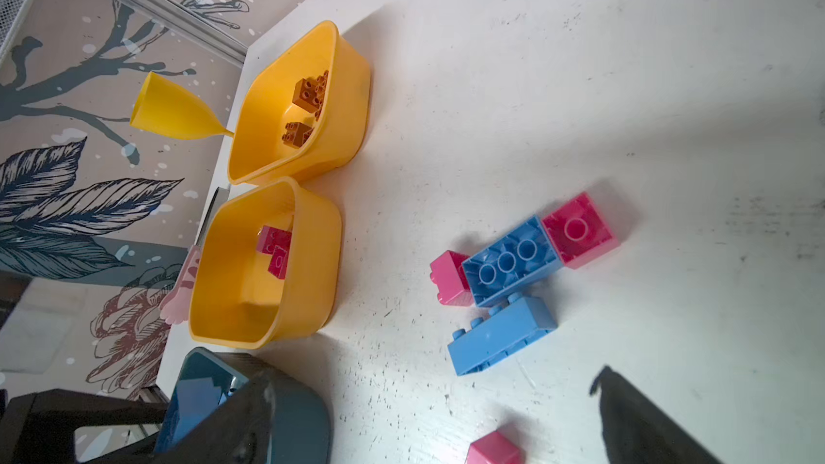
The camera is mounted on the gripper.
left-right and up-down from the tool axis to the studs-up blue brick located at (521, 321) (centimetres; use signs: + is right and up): 4.9, -5.6
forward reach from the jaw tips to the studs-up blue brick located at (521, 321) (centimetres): 8.1
